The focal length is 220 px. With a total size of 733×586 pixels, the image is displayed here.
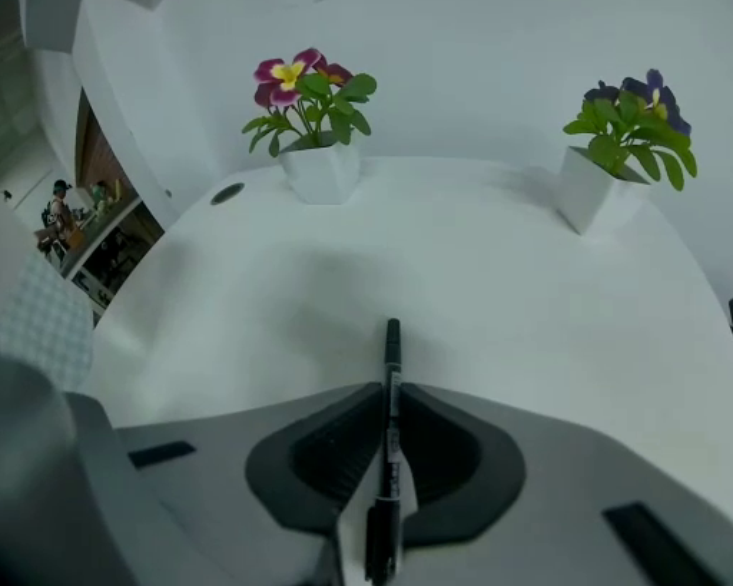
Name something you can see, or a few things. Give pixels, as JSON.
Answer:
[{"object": "black pen", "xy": [391, 364]}]

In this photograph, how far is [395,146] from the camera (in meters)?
0.374

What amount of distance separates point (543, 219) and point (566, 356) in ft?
0.437

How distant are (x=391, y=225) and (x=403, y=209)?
0.026 meters

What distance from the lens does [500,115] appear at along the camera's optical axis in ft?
0.820

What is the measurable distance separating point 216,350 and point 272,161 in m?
0.573

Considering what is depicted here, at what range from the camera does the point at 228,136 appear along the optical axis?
49.5 cm

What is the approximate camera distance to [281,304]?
161mm

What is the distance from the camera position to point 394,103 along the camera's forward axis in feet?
1.008

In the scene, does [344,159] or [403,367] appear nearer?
[403,367]

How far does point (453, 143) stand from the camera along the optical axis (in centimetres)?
32.6

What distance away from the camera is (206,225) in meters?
0.277

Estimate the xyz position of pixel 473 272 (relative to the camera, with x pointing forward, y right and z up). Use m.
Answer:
(0.141, 0.075, 0.014)

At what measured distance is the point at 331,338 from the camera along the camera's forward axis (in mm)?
136

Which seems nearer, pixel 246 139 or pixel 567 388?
pixel 567 388

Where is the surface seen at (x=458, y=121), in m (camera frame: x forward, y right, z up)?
(0.288, 0.156, 0.300)

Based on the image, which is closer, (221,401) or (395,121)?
(221,401)

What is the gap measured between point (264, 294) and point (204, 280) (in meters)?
0.094
